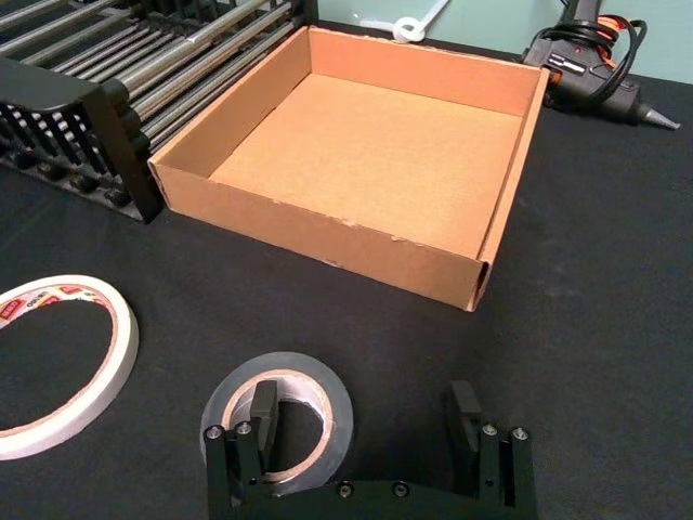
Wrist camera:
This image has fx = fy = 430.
How far does the spot at column 232, row 235 lie from the point of view of this shot?
A. 58 centimetres
B. 26 centimetres
=> B.
How far does the spot at column 525, row 52 lie from the point of view of this shot?
A. 155 centimetres
B. 331 centimetres
C. 72 centimetres
D. 34 centimetres
=> D.
How far does the spot at column 489, row 285 lie from the point of view of this shot?
A. 14 centimetres
B. 23 centimetres
=> B.
How far does the spot at column 82, row 414 lie from the point of view of this shot?
A. 19 centimetres
B. 32 centimetres
=> A.
How far does the spot at column 85, row 166 lie from the point of view of this shot?
A. 28 centimetres
B. 81 centimetres
C. 138 centimetres
D. 47 centimetres
=> A.
How far does the spot at column 370, row 340 lie from the point of view of this shot?
A. 2 centimetres
B. 5 centimetres
C. 10 centimetres
D. 21 centimetres
=> D.
Along the viewing direction, how far away is the spot at column 313, row 355?
A. 35 centimetres
B. 21 centimetres
=> B.
